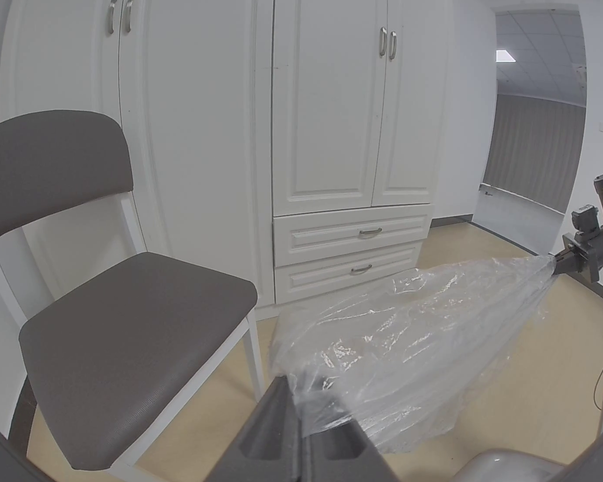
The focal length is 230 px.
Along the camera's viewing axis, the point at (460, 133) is 1.655 m out.
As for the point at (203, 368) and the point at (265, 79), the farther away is the point at (265, 79).
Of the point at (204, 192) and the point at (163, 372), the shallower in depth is the point at (163, 372).
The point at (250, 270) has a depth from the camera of 0.770 m.
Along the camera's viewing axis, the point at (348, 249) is 0.888 m out.
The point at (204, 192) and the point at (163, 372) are 0.497 m apart.
